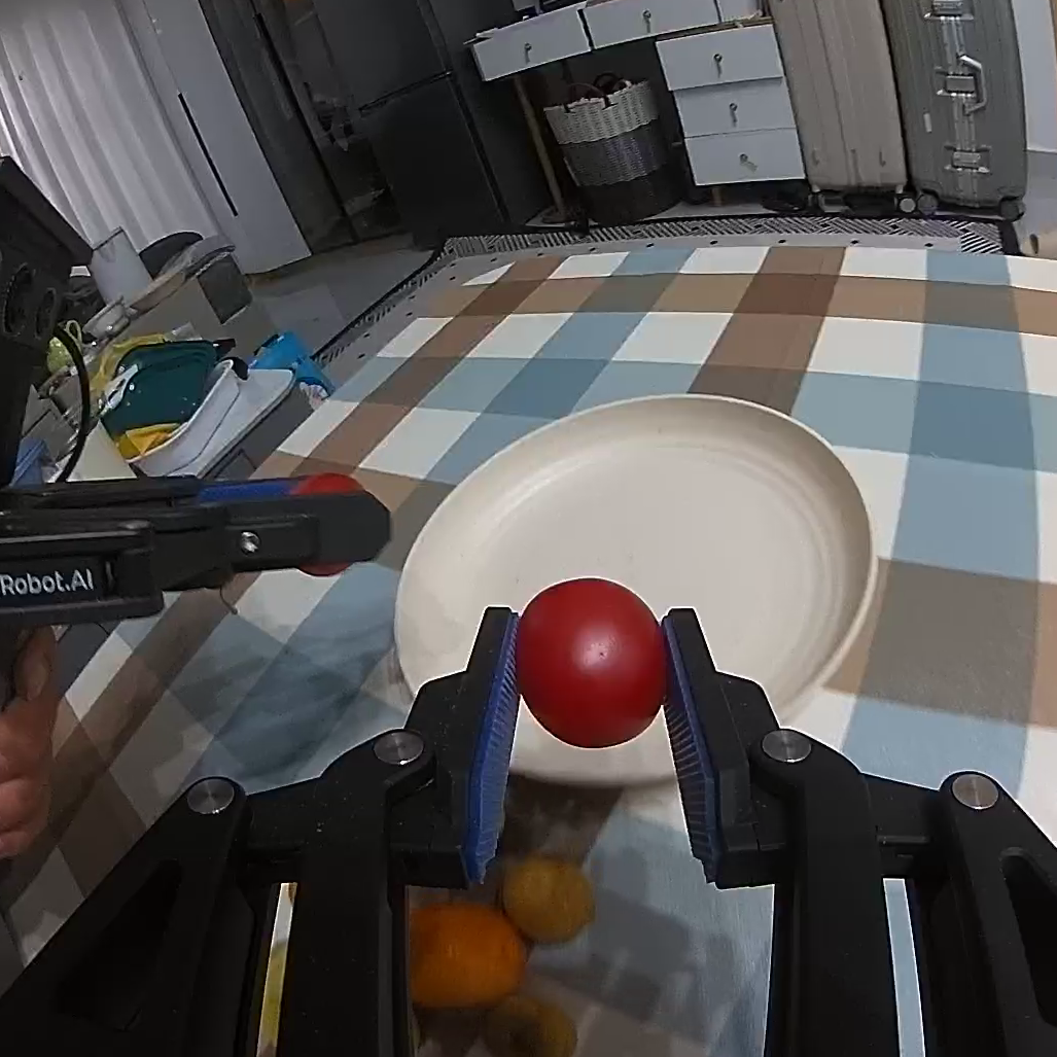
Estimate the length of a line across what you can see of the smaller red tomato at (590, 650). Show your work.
Actual size ≈ 3.1 cm
Edge pixels: (590, 578), (590, 746)
Apparent size = 746 − 578 = 168 px
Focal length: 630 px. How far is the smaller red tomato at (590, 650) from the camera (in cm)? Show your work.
Distance = focal length × actual size / apparent size = 630 × 3.1 / 168 = 11.6 cm
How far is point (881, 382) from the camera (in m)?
0.319
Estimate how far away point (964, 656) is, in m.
0.192
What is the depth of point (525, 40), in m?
1.591
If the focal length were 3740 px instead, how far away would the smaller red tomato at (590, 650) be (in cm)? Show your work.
Distance = focal length × actual size / apparent size = 3740 × 3.1 / 168 = 69.0 cm
